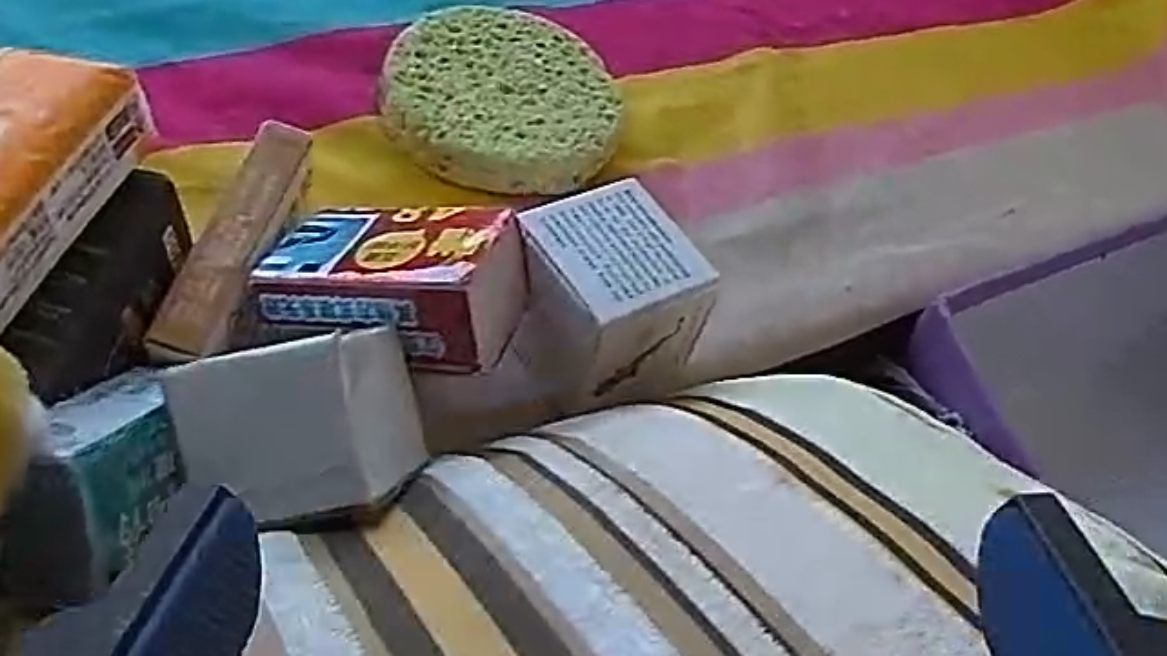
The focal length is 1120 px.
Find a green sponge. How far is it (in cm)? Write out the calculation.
Pixel: (506, 102)
Edge pixels: (382, 70), (620, 130)
Span in the image = √((620 − 382)² + (130 − 70)²) = 245 px
Actual span ≈ 7.5 cm
Distance from the camera = focal length × actual span / span in the image = 1120 × 7.5 / 245 = 34.3 cm
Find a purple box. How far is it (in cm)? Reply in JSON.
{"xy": [1162, 373], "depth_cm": 50.3}
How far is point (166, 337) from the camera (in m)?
0.24
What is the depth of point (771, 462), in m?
0.22
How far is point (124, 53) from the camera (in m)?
0.33
